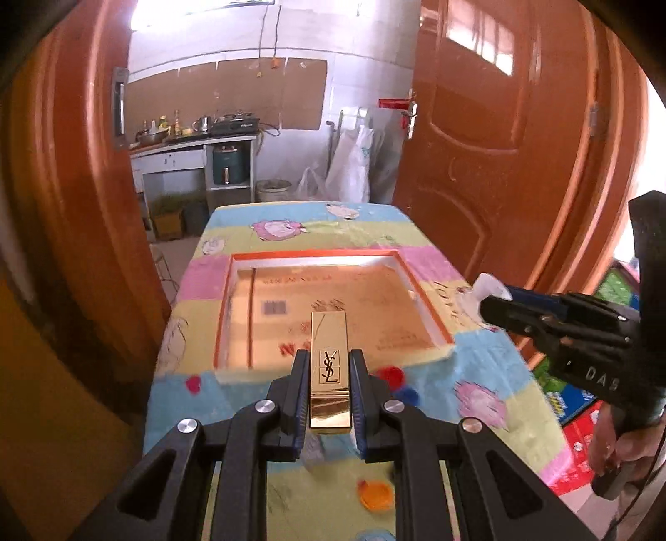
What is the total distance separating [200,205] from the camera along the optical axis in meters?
1.66

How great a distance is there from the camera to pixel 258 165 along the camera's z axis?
1.87 metres

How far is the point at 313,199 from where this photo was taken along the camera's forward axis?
1.40 m

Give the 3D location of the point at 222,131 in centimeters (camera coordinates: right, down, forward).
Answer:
(-69.1, -102.0, 130.0)

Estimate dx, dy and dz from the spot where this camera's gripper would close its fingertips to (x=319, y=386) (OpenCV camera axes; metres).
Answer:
(-0.004, 0.006, -0.027)

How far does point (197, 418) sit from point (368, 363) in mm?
205

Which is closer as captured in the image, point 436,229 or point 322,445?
point 322,445

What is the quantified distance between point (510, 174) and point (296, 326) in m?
0.69

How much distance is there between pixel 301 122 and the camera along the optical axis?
178.3cm

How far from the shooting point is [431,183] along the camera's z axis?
0.91 meters

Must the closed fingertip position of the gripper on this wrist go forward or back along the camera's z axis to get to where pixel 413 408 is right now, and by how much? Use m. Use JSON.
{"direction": "back", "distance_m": 0.054}

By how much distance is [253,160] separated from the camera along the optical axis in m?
1.51

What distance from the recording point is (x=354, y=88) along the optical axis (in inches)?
65.47

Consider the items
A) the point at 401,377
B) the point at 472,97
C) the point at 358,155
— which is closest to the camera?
the point at 401,377

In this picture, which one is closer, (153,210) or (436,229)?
(436,229)

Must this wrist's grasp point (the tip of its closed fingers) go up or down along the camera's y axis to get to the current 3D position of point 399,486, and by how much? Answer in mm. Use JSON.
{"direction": "down", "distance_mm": 18}

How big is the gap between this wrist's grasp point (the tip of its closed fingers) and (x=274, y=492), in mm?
172

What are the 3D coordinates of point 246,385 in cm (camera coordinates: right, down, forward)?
(-9.8, 10.9, 27.0)

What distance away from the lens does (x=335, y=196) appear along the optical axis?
1.59 meters

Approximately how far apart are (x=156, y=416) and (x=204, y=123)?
2.12 meters

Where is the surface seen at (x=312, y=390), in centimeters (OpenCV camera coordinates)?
(-0.8, 4.2, 10.2)

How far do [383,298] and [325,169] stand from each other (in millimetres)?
1946

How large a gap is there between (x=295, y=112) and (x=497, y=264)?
6.306 ft

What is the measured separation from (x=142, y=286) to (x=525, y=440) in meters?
0.54

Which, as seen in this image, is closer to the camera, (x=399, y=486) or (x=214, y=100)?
(x=399, y=486)

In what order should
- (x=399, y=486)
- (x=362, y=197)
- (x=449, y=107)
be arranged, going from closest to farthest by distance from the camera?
(x=399, y=486), (x=449, y=107), (x=362, y=197)

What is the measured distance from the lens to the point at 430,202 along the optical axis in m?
0.93
